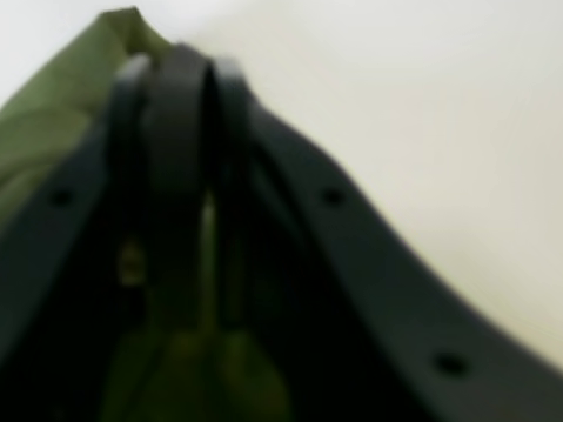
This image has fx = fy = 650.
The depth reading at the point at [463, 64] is twenty-one centimetres.
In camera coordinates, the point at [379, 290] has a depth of seven centimetres.
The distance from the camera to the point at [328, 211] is eight centimetres.
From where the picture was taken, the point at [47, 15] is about twenty-three centimetres away.
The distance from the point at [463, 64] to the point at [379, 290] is sixteen centimetres.
